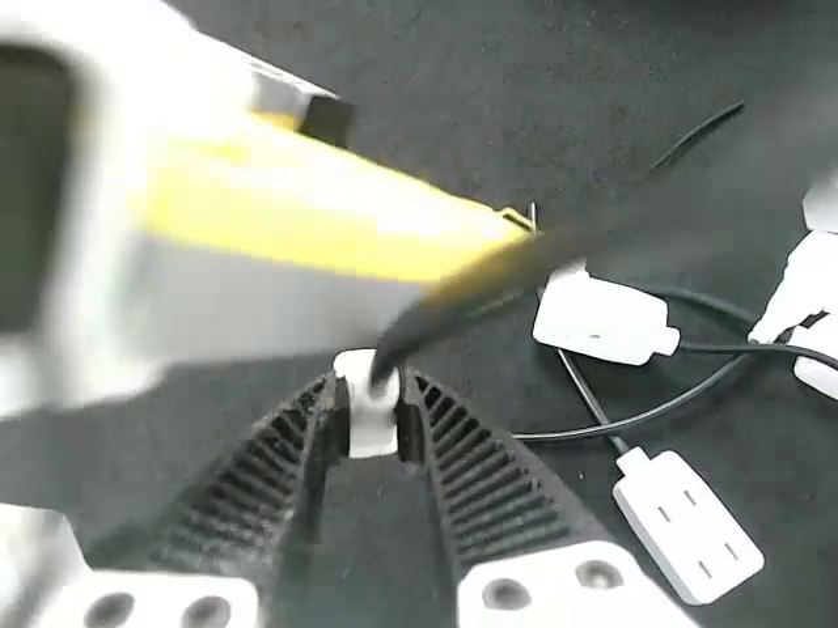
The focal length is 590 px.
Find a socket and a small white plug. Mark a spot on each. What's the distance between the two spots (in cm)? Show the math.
Socket: at (689, 522), depth ≈ 22.1 cm
Small white plug: at (369, 407), depth ≈ 12.8 cm
Difference in the image plane ≈ 12.6 cm
Depth difference = 22.1 - 12.8 = 9.3 cm
Straight-line distance = √(difference in the image plane² + depth difference²) = √(12.6² + 9.3²) = 15.7 cm
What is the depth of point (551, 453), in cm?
25.2
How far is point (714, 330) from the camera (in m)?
0.269
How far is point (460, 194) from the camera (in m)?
0.307
